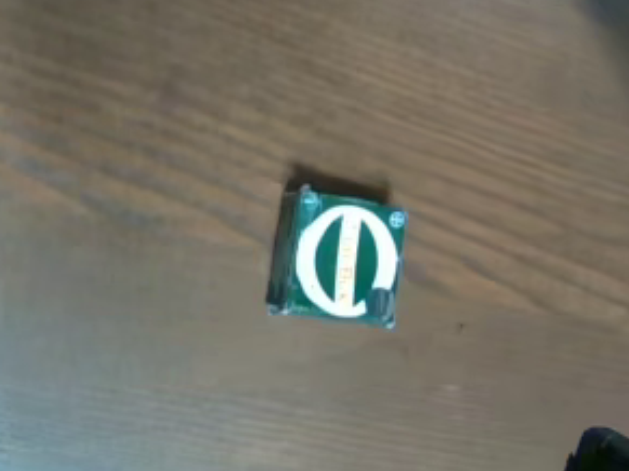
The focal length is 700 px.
Does the spot at pixel (573, 431) appear deeper in the image than the spot at pixel (163, 305)? Answer yes or no.
yes

Tell me how far into the scene the spot at pixel (338, 243) sits, measured from the camera. Report lengths in meters. Just the number.
0.364

How much distance separates the camera from the spot at pixel (513, 141) in meters? Just the number.
0.438

Now determine: the spot at pixel (14, 329) or the spot at pixel (480, 204), which is farther from the camera?
spot at pixel (480, 204)

How far is the spot at pixel (424, 281) from where the picture was taken in meters? Just the number.
0.410

